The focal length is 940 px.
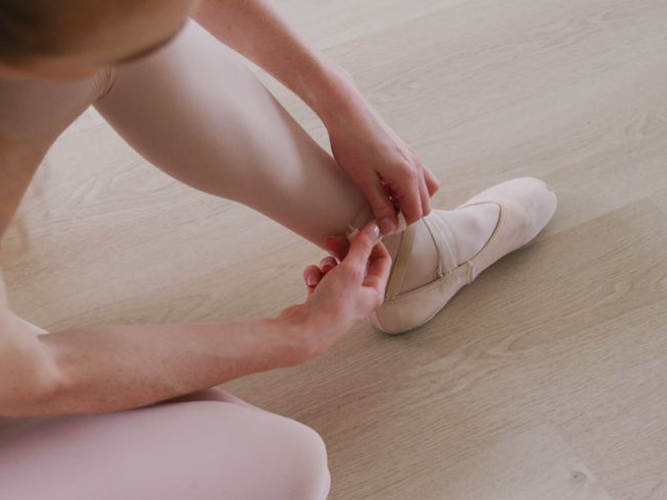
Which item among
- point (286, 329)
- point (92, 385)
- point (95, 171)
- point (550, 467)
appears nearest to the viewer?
point (92, 385)

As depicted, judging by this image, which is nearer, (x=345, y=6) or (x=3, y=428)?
(x=3, y=428)

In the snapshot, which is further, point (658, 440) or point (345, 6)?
point (345, 6)

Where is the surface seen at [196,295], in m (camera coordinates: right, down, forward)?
(-0.17, 0.06, 1.16)

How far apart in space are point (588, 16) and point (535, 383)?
634 mm

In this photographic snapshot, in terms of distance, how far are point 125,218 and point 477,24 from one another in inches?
24.1

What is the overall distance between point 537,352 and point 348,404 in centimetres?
23

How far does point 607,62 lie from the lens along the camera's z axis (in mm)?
1404

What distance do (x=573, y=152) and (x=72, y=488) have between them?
2.78 ft

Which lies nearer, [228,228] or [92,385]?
[92,385]

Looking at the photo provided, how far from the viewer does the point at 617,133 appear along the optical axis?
133cm

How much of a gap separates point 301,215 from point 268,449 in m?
0.28

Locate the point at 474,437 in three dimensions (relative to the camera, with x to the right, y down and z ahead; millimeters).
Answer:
(157, 211, 1074)

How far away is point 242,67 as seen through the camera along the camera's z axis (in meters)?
0.92

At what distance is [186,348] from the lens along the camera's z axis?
32.3 inches

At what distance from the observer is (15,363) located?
651mm

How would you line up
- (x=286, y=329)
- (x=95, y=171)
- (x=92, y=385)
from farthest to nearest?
1. (x=95, y=171)
2. (x=286, y=329)
3. (x=92, y=385)

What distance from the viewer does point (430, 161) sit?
1.29 meters

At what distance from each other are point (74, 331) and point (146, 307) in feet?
1.24

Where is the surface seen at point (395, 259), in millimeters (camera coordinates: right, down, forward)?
(70, 10, 1078)

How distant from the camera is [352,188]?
1.00 metres

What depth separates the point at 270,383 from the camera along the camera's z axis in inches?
43.6

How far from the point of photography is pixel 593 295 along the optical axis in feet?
3.88
